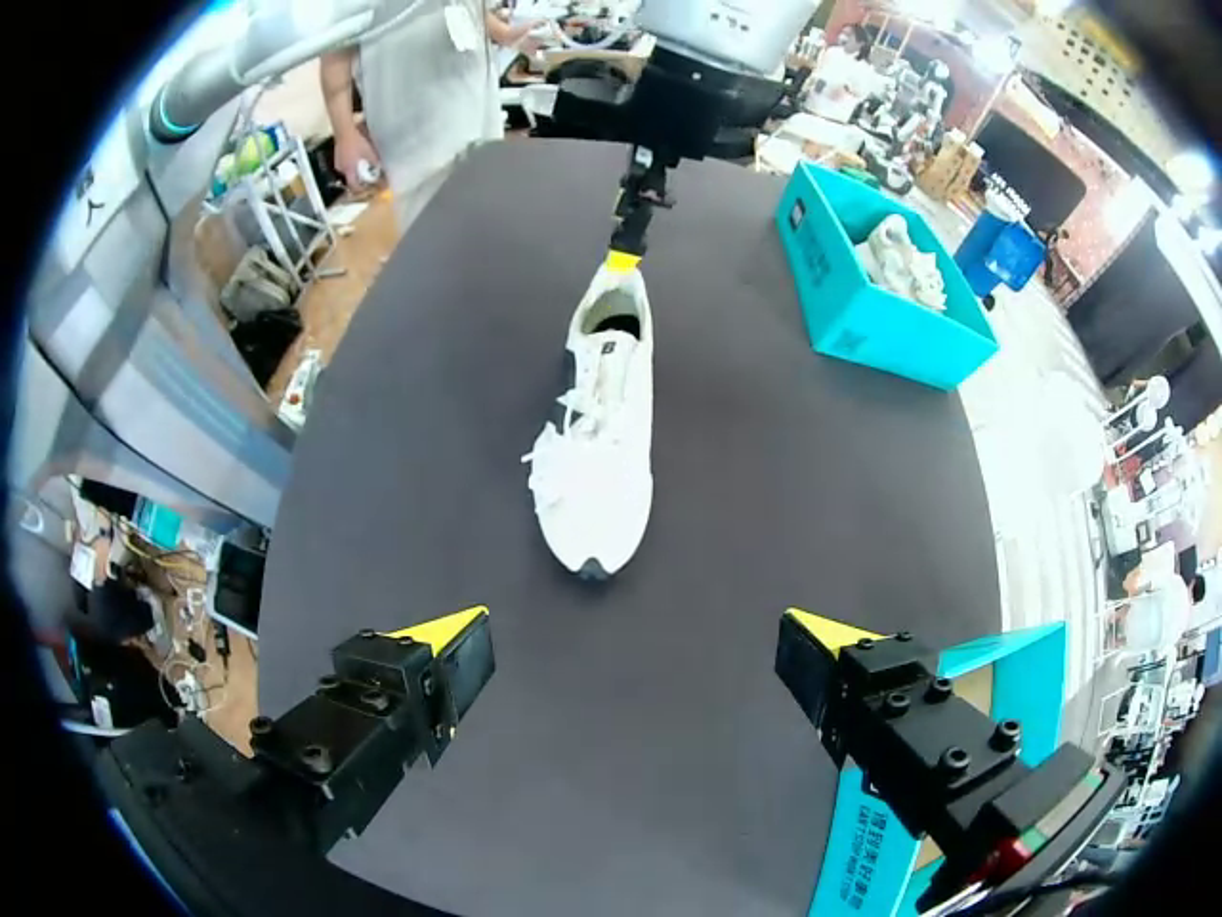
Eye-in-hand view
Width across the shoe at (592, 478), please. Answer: 3.6 inches
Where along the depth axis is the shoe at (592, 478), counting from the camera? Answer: 12.5 inches
